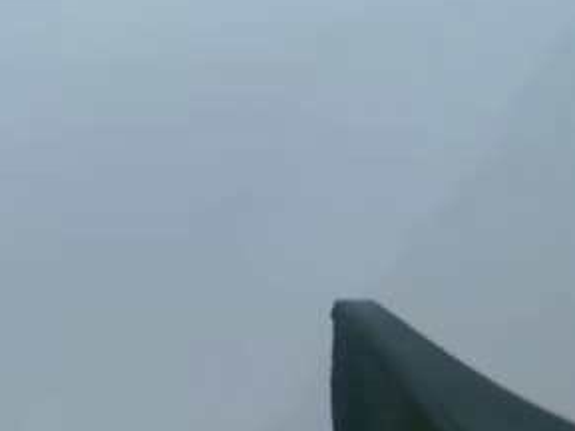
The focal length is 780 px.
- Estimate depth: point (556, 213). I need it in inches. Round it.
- 19 in or so.
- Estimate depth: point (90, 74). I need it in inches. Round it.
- 13 in or so.
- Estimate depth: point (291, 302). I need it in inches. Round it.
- 16 in or so.
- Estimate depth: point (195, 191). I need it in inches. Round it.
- 14 in or so.
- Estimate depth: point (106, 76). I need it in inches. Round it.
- 13 in or so.
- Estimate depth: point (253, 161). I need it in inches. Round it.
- 15 in or so.
